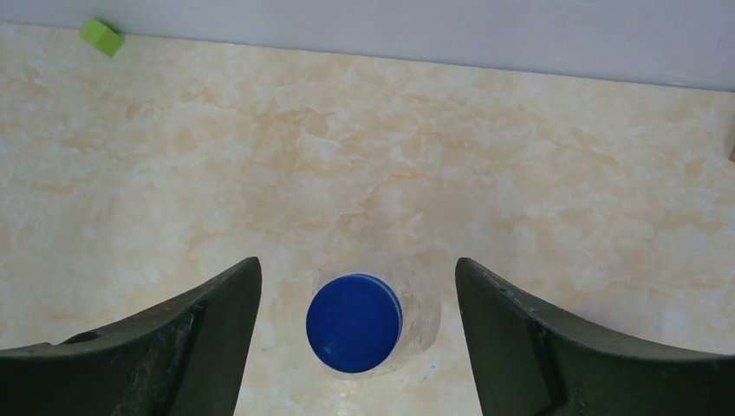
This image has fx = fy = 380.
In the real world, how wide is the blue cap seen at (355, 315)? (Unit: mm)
The blue cap seen at (355, 315): about 31 millimeters.

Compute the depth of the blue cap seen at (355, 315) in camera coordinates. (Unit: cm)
I'd estimate 11.5 centimeters.

